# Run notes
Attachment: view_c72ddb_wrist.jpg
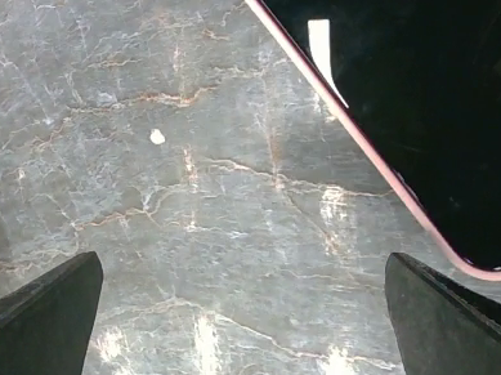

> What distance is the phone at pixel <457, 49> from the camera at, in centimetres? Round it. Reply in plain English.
13cm.
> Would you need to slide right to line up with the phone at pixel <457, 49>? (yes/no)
yes
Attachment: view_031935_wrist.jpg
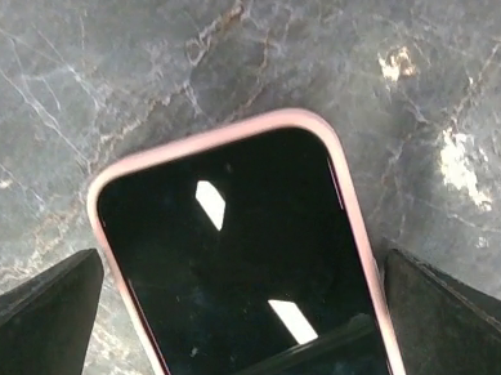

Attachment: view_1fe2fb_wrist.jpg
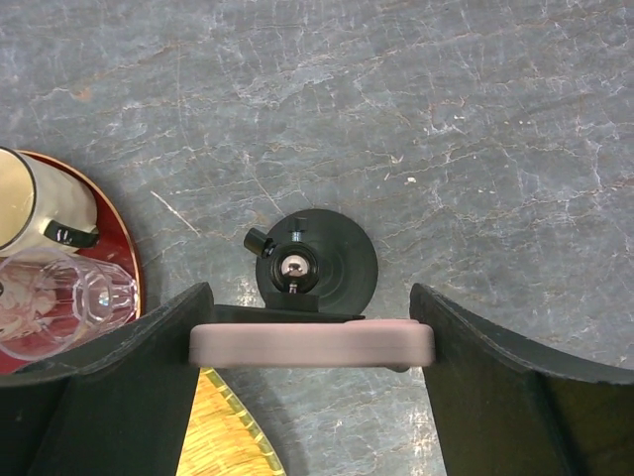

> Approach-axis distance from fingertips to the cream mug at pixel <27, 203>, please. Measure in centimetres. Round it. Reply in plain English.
Estimated 14cm.
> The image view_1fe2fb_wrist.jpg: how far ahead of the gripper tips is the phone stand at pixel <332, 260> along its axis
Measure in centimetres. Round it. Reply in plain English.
Approximately 13cm.
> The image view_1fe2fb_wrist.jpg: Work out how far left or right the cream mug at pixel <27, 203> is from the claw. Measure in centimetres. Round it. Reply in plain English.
About 22cm to the left.
